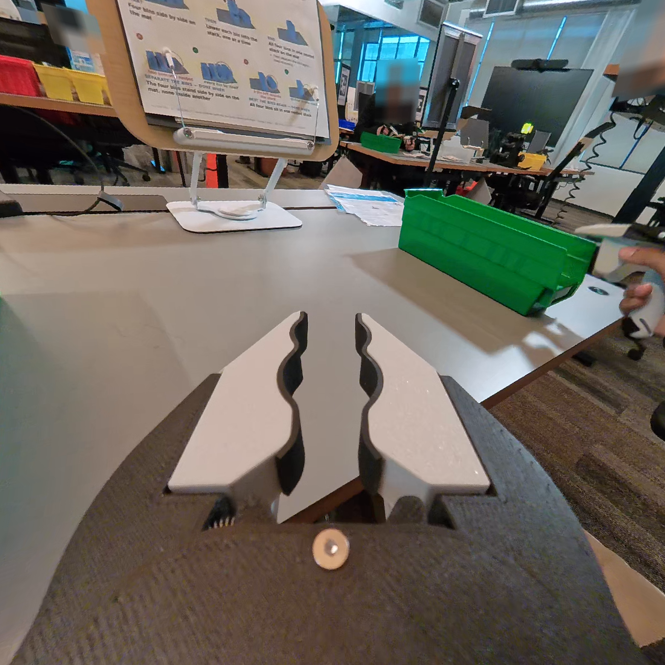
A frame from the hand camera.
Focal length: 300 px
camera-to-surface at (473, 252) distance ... 47.3 cm
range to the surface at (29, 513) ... 16.4 cm
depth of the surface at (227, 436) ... 7.4 cm
